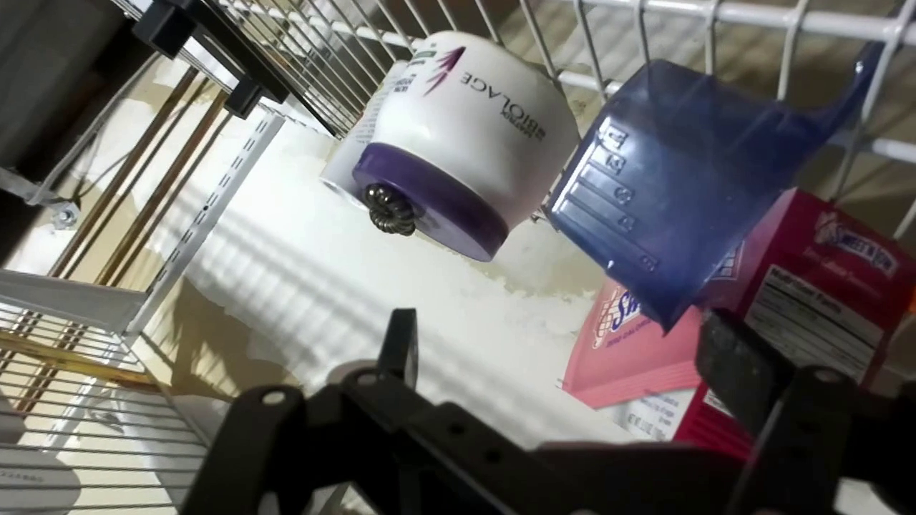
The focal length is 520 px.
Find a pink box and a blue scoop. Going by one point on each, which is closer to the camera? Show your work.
Pink box: pixel (844, 236), depth ≈ 21.8 cm
Blue scoop: pixel (687, 172), depth ≈ 18.5 cm
Depths: 18.5 < 21.8
Closer: blue scoop
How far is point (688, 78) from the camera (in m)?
0.194
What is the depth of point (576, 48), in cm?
57.8
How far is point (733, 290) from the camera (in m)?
0.225
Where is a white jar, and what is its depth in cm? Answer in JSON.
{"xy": [472, 129], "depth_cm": 24.6}
